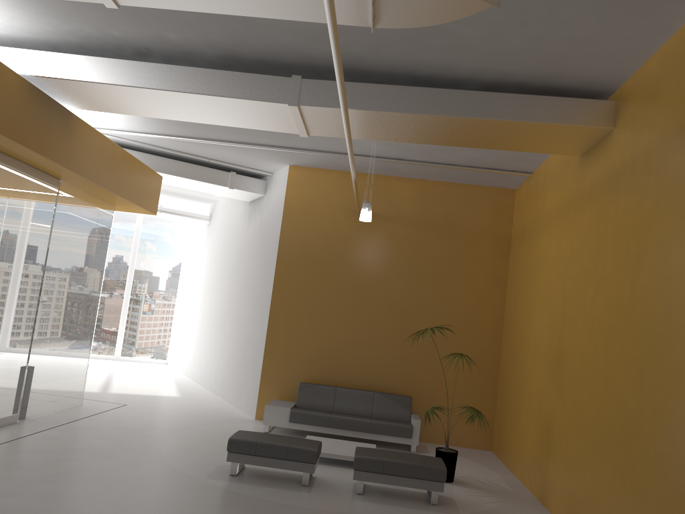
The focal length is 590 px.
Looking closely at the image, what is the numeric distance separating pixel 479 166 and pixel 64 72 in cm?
594

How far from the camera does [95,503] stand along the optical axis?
16.9ft

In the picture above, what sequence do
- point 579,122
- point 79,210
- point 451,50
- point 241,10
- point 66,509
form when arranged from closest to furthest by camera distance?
point 241,10, point 66,509, point 451,50, point 579,122, point 79,210

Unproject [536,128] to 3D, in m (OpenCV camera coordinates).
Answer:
(2.04, -1.35, 6.24)

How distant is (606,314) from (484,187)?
5.09m

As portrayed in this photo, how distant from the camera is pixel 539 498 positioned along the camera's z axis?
7070 mm

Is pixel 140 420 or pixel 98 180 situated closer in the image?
pixel 98 180

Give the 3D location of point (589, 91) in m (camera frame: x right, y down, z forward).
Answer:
(2.57, -1.72, 6.17)

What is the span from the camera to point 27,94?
6447 millimetres

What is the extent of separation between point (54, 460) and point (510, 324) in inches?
266

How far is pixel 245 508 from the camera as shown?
5523 millimetres

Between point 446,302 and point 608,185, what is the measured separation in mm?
4584

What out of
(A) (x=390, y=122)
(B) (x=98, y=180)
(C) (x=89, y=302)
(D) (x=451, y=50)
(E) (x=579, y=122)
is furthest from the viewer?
(C) (x=89, y=302)

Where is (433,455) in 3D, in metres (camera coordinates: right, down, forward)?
(1.37, 3.01, 9.00)

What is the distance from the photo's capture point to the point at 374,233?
10446mm

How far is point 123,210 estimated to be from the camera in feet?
33.9

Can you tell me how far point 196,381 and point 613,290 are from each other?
10.8 meters

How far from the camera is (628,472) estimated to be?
4823 mm

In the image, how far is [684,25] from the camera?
187 inches

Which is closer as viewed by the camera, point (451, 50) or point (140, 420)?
point (451, 50)

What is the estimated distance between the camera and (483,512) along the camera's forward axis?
631 centimetres

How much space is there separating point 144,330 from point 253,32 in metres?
13.1

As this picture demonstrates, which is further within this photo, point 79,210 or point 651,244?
point 79,210
